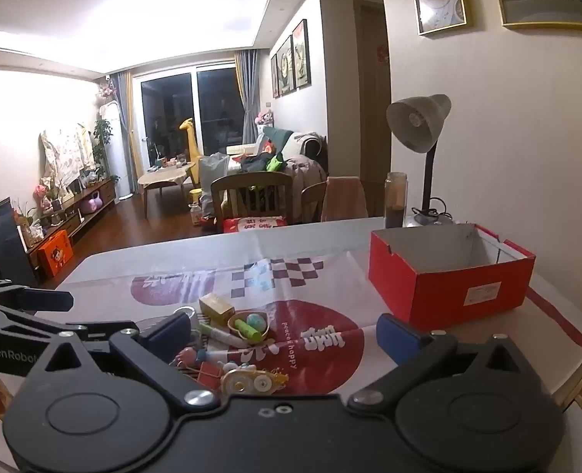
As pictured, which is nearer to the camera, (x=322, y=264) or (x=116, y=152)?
(x=322, y=264)

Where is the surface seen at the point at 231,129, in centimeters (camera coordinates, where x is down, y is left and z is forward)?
(-185.4, 101.9, 465.3)

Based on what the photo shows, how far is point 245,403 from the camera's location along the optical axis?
2.09 inches

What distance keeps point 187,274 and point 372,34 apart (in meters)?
2.44

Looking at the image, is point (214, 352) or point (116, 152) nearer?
point (214, 352)

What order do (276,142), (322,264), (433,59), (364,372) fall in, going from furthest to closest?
(276,142), (433,59), (322,264), (364,372)

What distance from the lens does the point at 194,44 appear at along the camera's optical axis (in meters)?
3.57

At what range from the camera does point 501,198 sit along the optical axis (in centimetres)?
70.9

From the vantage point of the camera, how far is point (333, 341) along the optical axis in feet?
1.37

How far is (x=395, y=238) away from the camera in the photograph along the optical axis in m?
0.57

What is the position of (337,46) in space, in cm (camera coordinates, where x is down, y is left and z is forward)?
(-153.6, -38.0, 192.9)

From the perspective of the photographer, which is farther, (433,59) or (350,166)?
(350,166)

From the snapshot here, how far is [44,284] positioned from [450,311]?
3021mm

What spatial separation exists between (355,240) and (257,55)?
180.76 inches

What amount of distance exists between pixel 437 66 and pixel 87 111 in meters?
4.66

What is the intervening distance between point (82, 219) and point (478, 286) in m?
3.91

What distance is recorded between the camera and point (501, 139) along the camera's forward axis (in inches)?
26.16

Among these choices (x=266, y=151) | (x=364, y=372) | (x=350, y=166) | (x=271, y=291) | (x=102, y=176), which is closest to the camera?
(x=364, y=372)

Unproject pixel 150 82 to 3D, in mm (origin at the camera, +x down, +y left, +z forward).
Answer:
(-2691, 2405, 4016)

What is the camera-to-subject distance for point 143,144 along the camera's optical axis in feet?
14.34

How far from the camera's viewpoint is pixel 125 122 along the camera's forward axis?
13.086ft

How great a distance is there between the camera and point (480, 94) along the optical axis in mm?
697

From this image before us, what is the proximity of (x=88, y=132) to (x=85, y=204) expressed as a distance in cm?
127.6
